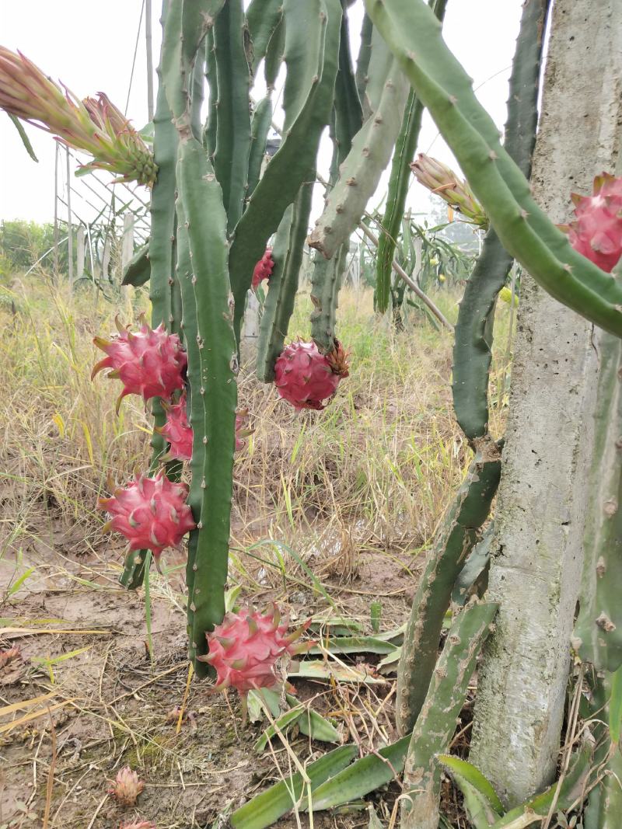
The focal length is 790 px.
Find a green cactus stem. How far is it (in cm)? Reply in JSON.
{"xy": [444, 582], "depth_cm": 98.8}
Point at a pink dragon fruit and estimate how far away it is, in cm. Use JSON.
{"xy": [250, 649], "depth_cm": 86.6}
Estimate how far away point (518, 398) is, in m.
0.899
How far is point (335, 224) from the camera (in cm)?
80.4
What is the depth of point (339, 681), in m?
1.175
